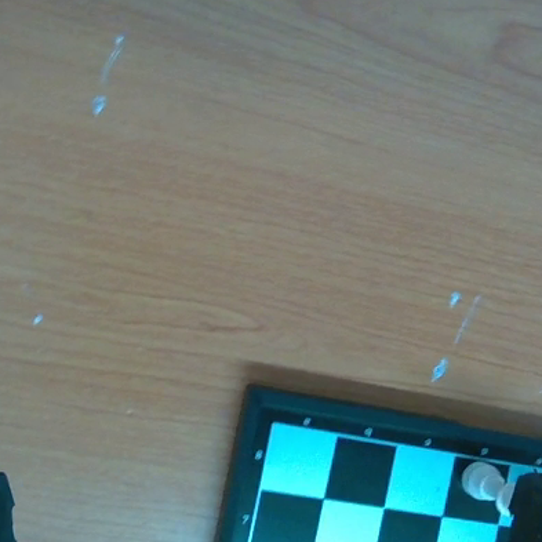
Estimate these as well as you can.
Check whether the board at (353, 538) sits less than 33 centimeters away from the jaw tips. Yes
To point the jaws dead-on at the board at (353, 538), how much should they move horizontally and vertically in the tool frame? Right by 4.5 centimeters / down by 14.1 centimeters
